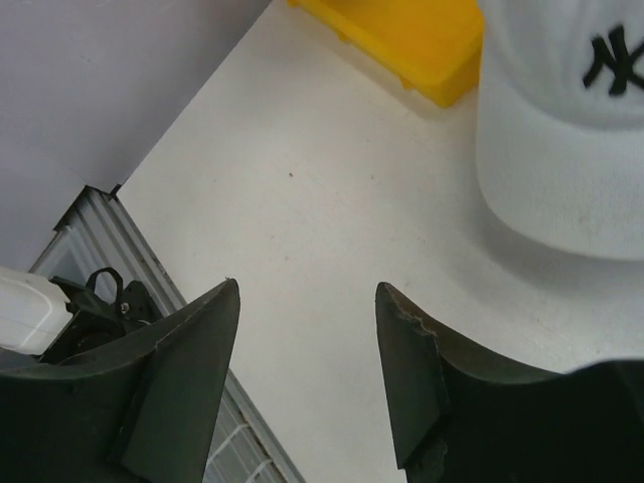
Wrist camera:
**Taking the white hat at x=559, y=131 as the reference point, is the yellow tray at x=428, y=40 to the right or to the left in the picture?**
left

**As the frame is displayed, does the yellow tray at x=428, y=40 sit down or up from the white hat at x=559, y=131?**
up

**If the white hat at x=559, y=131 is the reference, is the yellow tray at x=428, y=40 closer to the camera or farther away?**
farther

